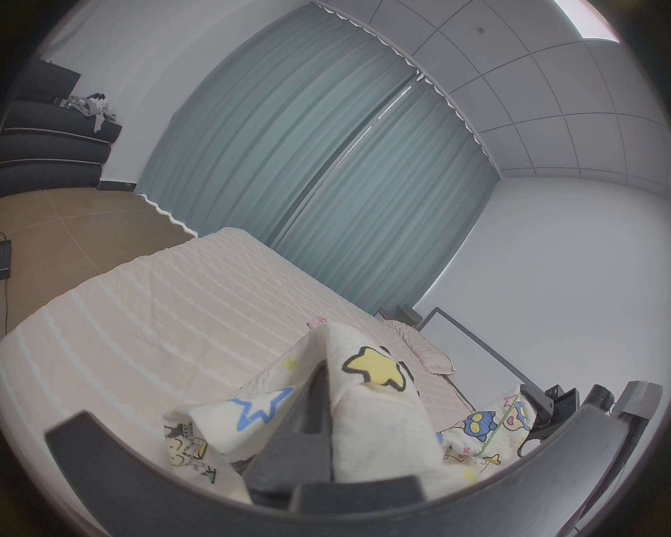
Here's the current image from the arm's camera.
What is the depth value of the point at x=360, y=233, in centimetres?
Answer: 171.3
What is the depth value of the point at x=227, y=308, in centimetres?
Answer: 47.4
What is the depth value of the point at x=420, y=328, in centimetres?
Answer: 179.7
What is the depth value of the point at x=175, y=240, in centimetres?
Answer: 119.1
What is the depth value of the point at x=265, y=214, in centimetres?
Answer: 151.0
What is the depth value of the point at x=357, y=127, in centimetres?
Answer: 139.5
